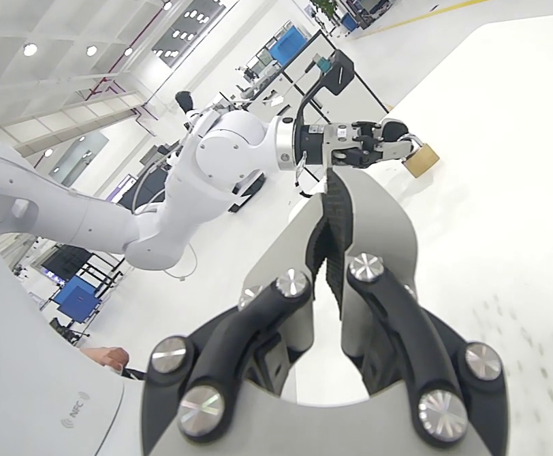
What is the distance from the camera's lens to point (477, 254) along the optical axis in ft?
0.952

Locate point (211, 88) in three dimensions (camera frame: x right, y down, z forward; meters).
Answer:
(-1.126, -2.423, 5.561)

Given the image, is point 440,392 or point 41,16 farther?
point 41,16

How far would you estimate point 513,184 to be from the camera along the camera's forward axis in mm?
302

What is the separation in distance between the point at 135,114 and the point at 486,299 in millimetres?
6237

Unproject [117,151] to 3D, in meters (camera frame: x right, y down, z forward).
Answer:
(-2.675, -1.295, 5.590)

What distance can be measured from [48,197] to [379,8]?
6433 millimetres

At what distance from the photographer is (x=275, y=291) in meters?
0.088

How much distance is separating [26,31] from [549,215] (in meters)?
5.490

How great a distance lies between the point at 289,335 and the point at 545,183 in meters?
0.316

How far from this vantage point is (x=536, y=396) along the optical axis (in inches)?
7.55

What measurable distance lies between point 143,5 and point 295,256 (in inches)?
274.54

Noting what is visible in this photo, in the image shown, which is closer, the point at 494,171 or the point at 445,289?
the point at 445,289

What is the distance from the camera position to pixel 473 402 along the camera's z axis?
0.207 feet

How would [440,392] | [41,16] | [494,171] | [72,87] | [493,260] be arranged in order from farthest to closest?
[72,87] > [41,16] > [494,171] > [493,260] > [440,392]

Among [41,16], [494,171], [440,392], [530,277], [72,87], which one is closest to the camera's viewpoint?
[440,392]

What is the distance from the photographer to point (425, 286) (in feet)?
1.046

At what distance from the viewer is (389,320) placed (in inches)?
3.01

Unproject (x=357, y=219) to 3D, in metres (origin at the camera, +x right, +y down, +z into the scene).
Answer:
(0.025, -0.003, 0.100)

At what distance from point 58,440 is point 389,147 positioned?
1.585 feet

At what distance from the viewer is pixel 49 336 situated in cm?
39.5

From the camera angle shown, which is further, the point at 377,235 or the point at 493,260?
the point at 493,260

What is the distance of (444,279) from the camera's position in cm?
30.4
